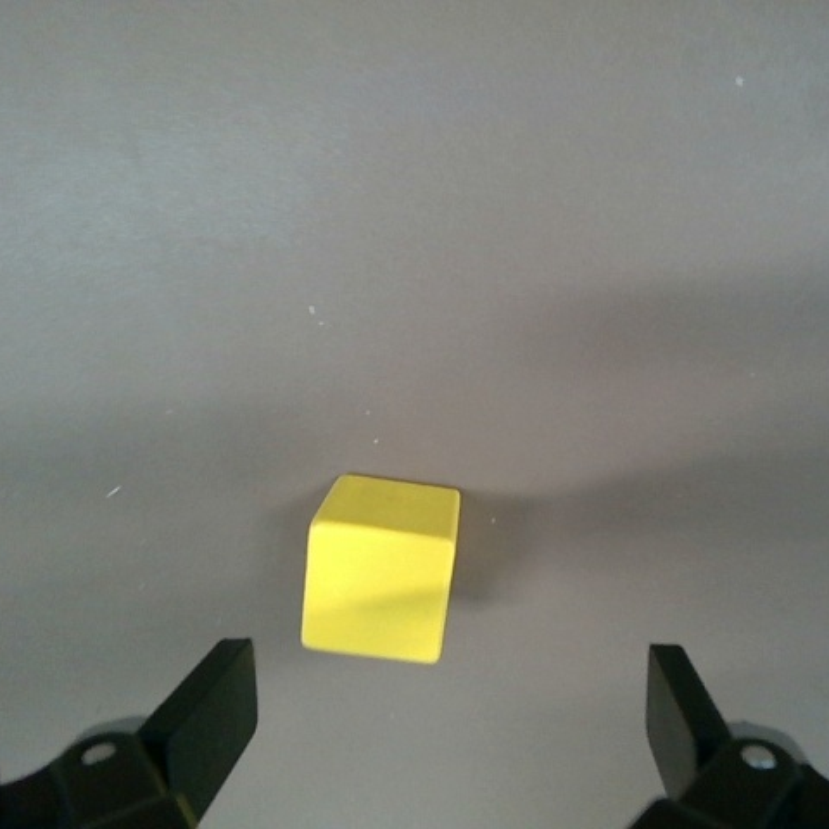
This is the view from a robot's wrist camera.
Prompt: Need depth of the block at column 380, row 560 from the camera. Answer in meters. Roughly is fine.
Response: The camera is 0.23 meters from the block at column 380, row 560.

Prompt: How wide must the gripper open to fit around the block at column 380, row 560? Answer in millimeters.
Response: I'd say 50 millimeters.

